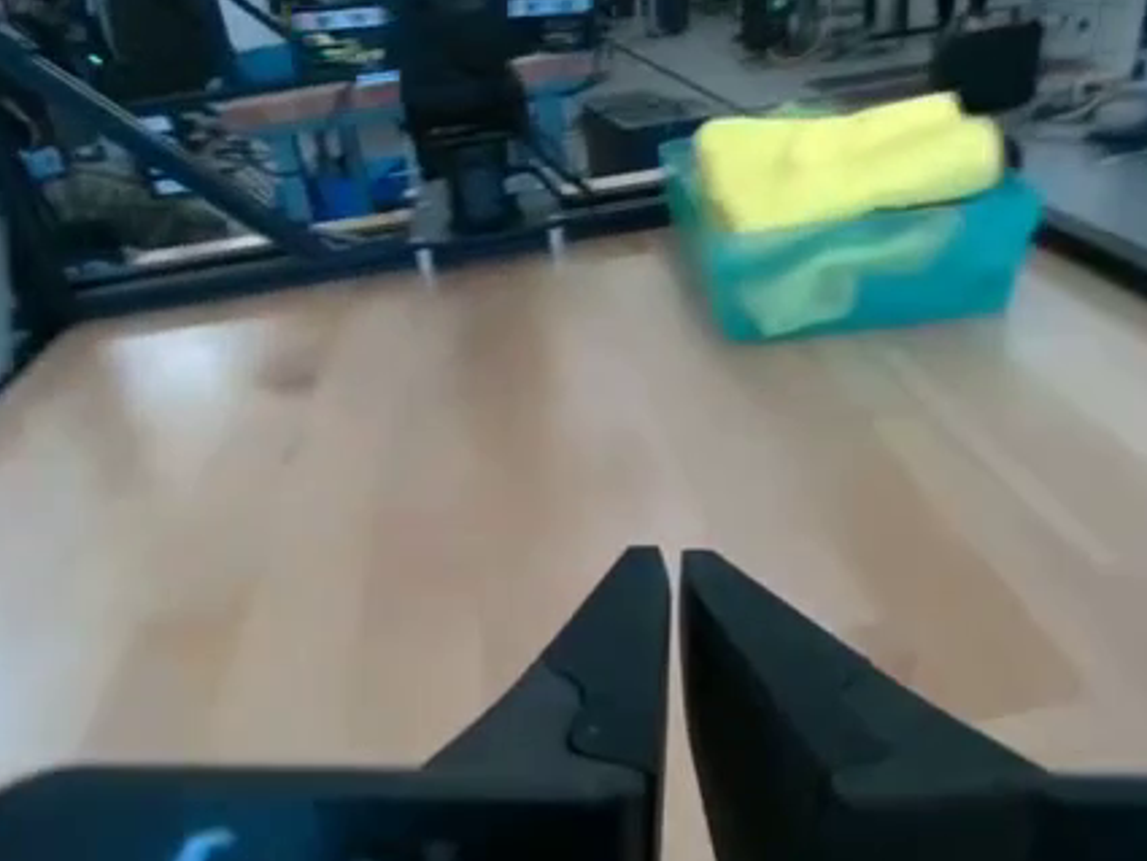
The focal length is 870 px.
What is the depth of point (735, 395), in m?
0.442
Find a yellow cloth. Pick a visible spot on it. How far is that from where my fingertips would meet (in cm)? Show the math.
Where the fingertips would meet: pixel (649, 605), depth ≈ 10.9 cm
Yellow cloth: pixel (792, 171), depth ≈ 49.6 cm
Ahead = object depth − fingertip depth = 49.6 − 10.9 = 38.7 cm
Right of the fingertips ≈ 11.9 cm
Down from the fingertips ≈ -18.2 cm
Straight-line distance = √(ahead² + right² + down²) = √(38.7² + 11.9² + (-18.2)²) = 44.4 cm
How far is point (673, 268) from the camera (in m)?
0.610
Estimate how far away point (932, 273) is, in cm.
49.0
